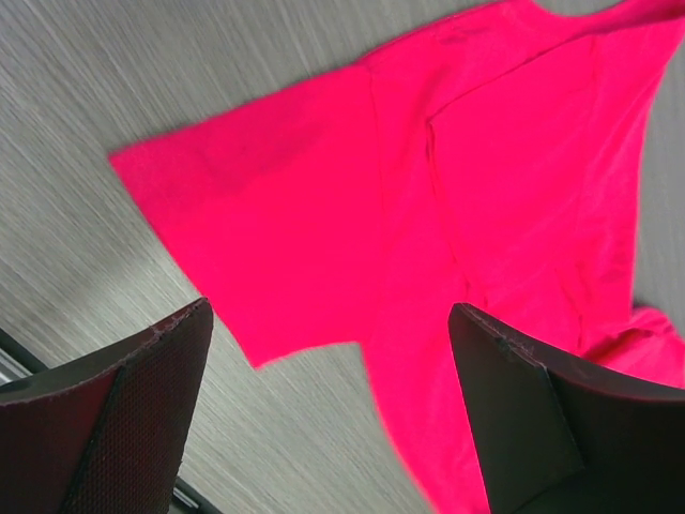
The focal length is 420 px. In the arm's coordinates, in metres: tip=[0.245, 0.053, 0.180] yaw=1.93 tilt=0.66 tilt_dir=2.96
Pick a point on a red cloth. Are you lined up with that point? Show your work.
Red cloth: pixel (460, 166)
Where the gripper would land if lowered vertically: (248, 214)
Offset right in the image ≈ 0.173 m
Offset up in the image ≈ 0.027 m
Image right, in the arm's axes = (cos(yaw), sin(yaw)) = (cos(1.93), sin(1.93)) = (-0.352, 0.936)
Image up, in the arm's axes = (-sin(yaw), cos(yaw)) = (-0.936, -0.352)
Move = offset right × image right + offset up × image up = 0.173 × (-0.352, 0.936) + 0.027 × (-0.936, -0.352) = (-0.086, 0.152) m
Target = tip + move = (0.245, 0.053) + (-0.086, 0.152) = (0.159, 0.205) m
Distance to move = √((-0.086)² + 0.152²) = 0.175 m
Lined up (within 0.02 m)? 0.175 ≥ 0.02, so no
